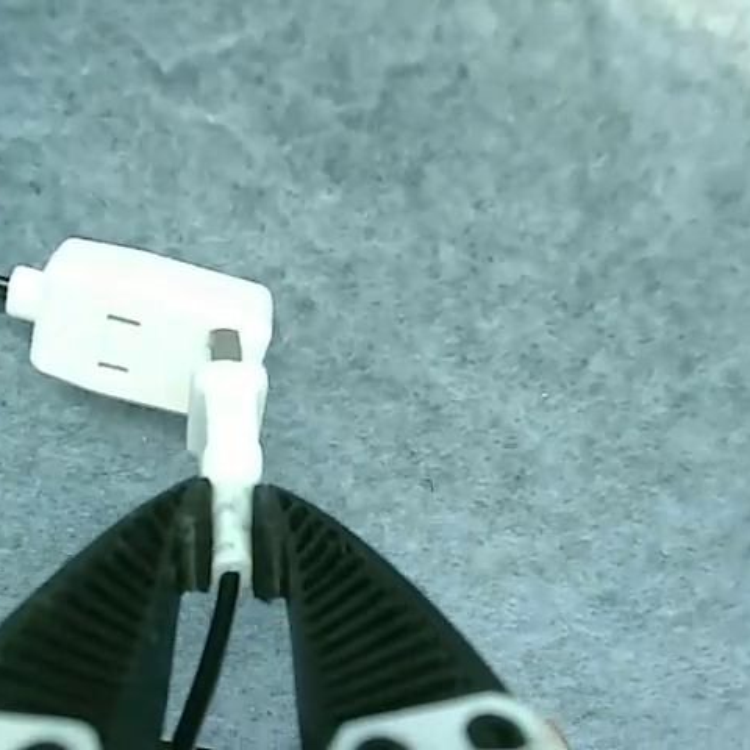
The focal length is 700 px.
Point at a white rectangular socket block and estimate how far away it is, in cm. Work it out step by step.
Pixel: (122, 316)
Edge pixels: (8, 290), (261, 360)
Apparent span = √((261 − 8)² + (360 − 290)²) = 263 px
True span ≈ 5.5 cm
Distance = focal length × true span / apparent span = 700 × 5.5 / 263 = 14.6 cm
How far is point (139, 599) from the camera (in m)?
0.097
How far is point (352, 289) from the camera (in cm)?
16.3
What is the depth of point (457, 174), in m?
0.148
